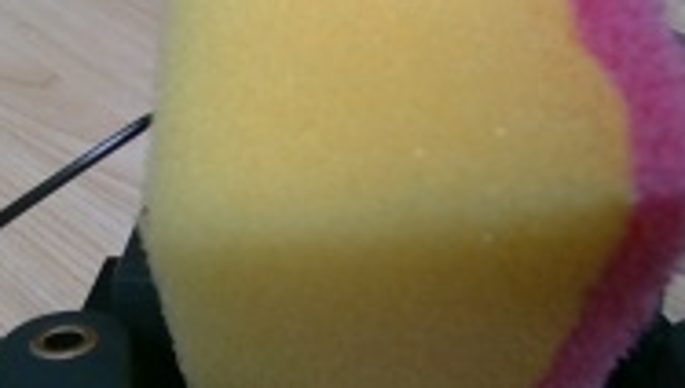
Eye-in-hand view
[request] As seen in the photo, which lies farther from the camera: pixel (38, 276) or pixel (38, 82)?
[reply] Pixel (38, 82)
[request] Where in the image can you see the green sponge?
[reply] The camera can't see the green sponge from here.
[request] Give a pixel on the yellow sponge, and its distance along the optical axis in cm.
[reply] (375, 137), 3.5 cm
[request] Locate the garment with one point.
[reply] I can't tell, because I don't see any garment.
